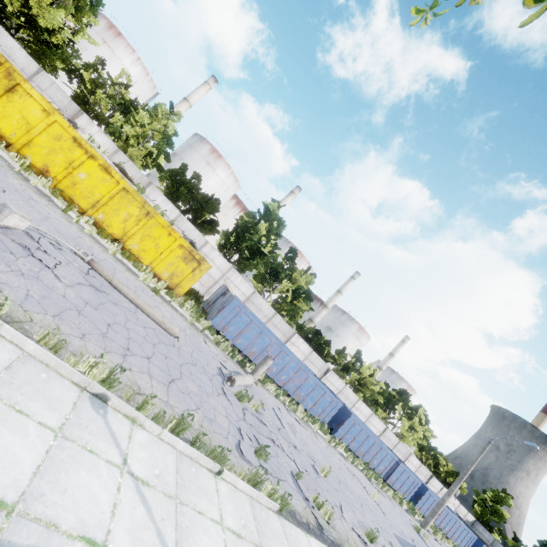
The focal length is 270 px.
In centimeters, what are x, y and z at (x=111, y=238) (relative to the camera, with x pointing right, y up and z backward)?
(-797, 175, -1346)

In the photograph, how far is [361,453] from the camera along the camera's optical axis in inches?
848

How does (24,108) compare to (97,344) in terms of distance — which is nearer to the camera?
(97,344)

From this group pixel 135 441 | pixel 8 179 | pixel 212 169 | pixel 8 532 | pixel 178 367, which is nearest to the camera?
pixel 8 532

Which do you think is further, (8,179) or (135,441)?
(8,179)

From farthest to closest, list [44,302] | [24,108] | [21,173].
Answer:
[24,108] → [21,173] → [44,302]

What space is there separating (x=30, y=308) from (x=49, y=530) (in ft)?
12.0

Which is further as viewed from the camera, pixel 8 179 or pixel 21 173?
pixel 21 173

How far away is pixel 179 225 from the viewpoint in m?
21.1

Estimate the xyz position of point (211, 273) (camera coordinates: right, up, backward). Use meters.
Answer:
(-5.10, -0.04, -22.50)

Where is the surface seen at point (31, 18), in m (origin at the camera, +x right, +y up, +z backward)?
(-15.39, 16.21, -17.38)

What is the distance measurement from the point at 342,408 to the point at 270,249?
14849mm

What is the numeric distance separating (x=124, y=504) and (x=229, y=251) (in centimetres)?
2356

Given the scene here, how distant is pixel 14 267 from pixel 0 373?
2999 millimetres

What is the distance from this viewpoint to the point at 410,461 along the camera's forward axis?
34094 millimetres

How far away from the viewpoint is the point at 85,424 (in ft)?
12.8

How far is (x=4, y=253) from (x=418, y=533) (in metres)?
25.3

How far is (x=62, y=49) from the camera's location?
20.7m

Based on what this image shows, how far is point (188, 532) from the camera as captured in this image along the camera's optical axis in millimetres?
3861

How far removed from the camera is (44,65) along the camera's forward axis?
23.1 m

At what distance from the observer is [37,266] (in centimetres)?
622

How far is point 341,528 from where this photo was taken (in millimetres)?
8305

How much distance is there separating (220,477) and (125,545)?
269 centimetres
